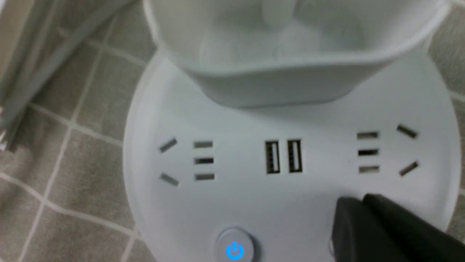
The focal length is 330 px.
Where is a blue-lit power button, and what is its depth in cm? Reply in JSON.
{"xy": [234, 245], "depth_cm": 12.3}
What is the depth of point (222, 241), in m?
0.123
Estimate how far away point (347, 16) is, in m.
0.125
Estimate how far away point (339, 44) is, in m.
0.126
